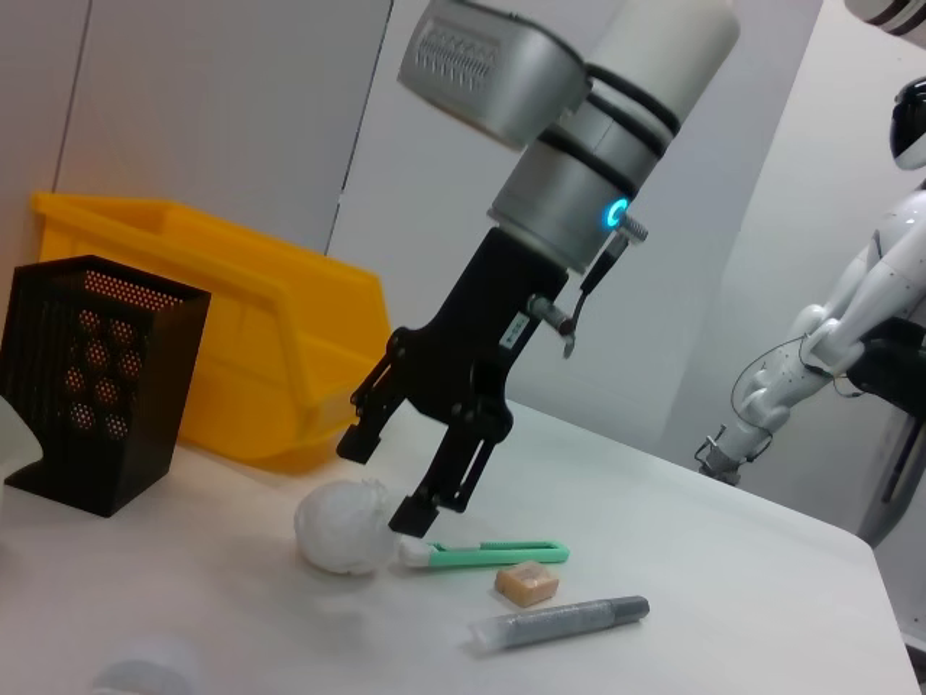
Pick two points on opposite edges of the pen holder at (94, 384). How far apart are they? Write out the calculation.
True span: about 13.3 cm
Edges: (60, 501), (118, 265)
Span in the image = sqrt((118 - 60)^2 + (501 - 265)^2) = 243 px
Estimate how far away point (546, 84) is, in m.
0.333
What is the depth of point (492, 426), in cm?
39.7
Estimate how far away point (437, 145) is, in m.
0.912
